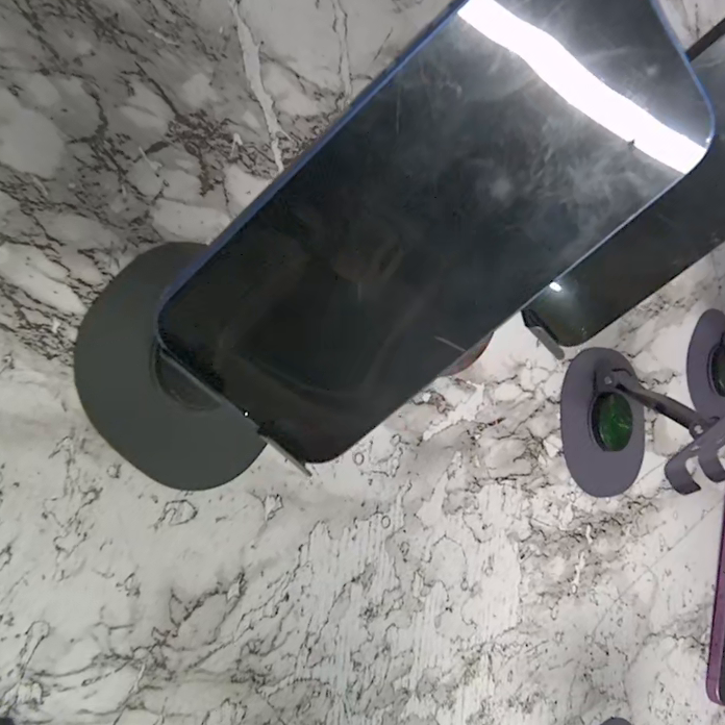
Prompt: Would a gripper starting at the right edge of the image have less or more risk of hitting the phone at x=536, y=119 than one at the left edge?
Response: more

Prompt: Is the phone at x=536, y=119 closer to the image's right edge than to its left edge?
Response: yes

